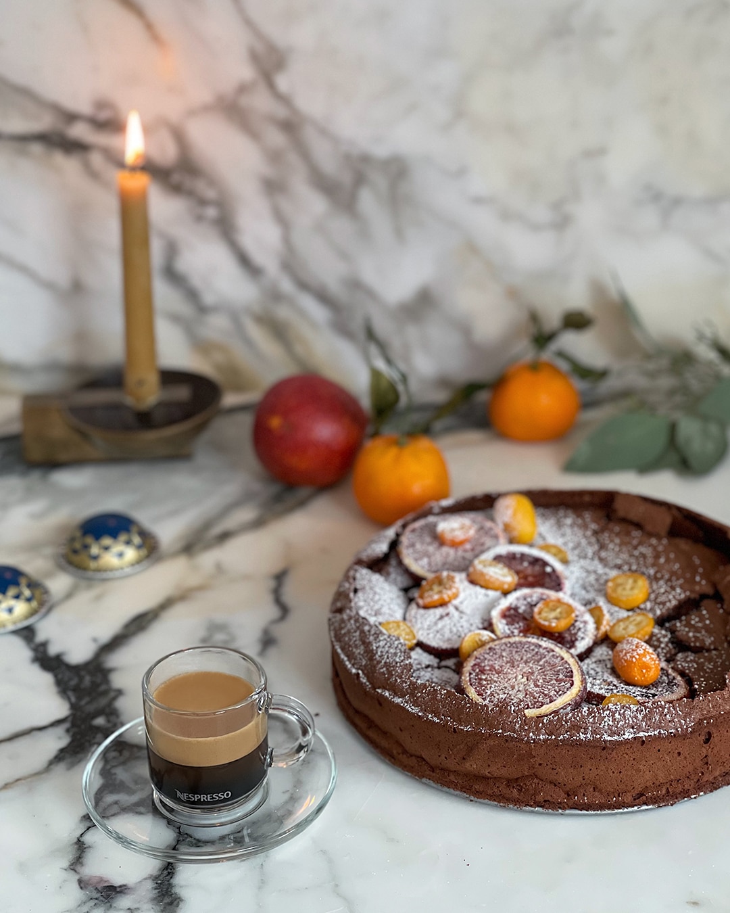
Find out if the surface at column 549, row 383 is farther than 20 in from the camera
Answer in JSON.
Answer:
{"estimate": true}
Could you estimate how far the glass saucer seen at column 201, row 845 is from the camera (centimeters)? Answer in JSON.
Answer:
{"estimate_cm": 78.6}
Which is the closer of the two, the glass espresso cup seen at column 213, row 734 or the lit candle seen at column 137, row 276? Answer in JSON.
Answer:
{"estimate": "glass espresso cup"}
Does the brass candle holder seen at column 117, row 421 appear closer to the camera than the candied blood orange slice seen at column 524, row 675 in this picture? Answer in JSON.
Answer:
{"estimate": false}
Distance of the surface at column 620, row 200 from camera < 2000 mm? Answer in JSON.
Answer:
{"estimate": true}
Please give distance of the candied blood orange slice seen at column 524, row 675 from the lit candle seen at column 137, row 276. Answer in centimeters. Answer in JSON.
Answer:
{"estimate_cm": 39.2}
